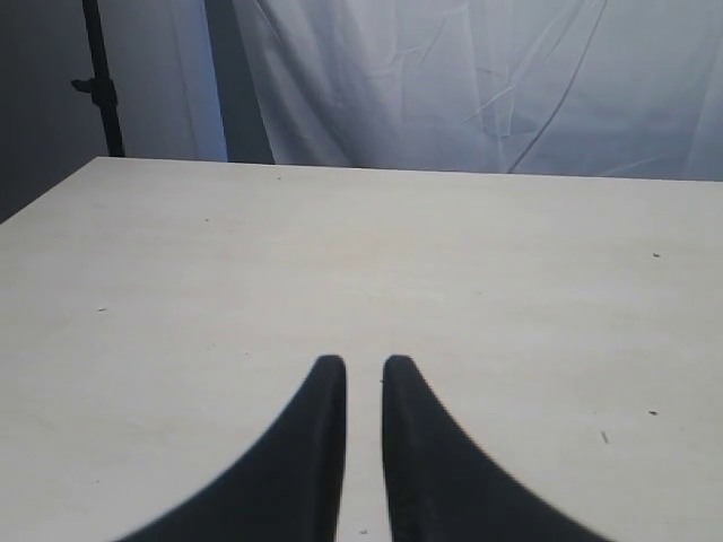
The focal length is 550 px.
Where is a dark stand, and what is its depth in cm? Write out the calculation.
Pixel: (102, 78)
Endpoints: (73, 84), (109, 77)
Apparent size = √((109 − 73)² + (84 − 77)²) = 37 px
Real size ≈ 4.6 cm
Distance from the camera = focal length × real size / apparent size = 550 × 4.6 / 37 = 68.4 cm
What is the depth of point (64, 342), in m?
0.412
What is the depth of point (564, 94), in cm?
76.7
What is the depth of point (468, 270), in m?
0.494
